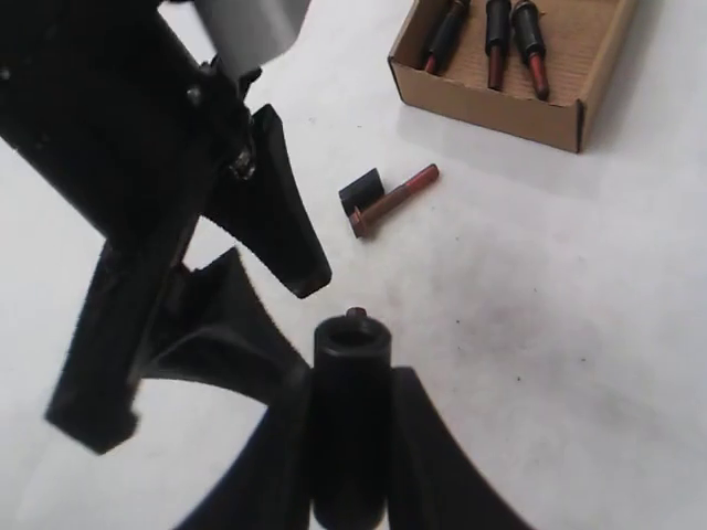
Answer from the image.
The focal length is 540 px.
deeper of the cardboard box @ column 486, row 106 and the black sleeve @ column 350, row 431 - The cardboard box
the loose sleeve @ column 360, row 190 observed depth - 36 centimeters
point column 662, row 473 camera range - 25 centimeters
